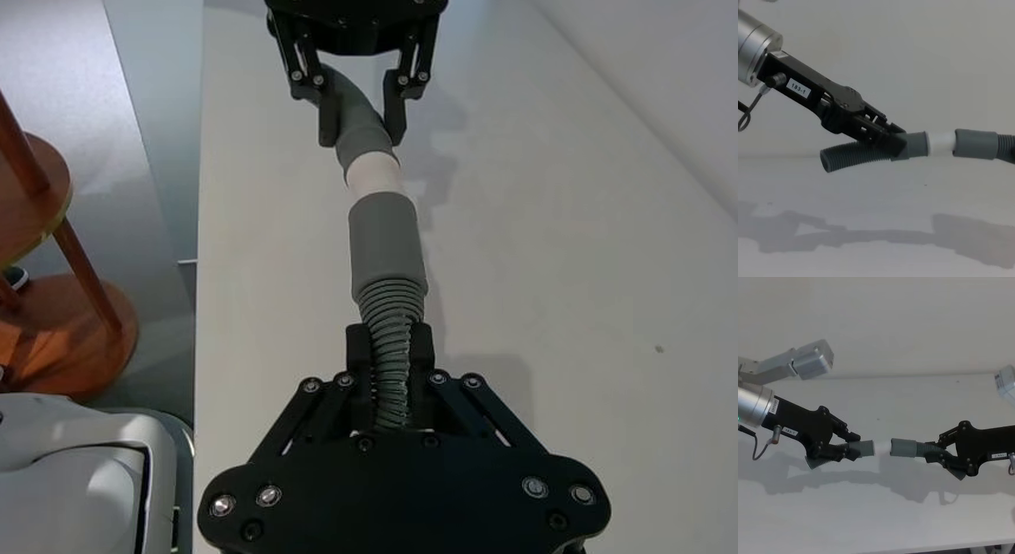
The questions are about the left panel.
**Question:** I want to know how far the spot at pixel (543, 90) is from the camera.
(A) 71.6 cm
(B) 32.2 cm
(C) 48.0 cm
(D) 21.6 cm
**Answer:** (C) 48.0 cm

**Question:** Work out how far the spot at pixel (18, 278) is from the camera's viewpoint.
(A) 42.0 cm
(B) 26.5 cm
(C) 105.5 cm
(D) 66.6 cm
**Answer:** (C) 105.5 cm

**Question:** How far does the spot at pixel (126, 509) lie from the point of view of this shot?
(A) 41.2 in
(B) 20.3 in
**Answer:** (B) 20.3 in

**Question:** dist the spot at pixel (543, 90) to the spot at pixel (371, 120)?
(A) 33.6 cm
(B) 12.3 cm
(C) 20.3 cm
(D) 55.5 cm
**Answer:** (A) 33.6 cm

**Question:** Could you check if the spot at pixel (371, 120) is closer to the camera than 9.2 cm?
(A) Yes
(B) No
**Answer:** (B) No

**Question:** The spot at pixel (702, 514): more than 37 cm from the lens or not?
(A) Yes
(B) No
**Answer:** (B) No

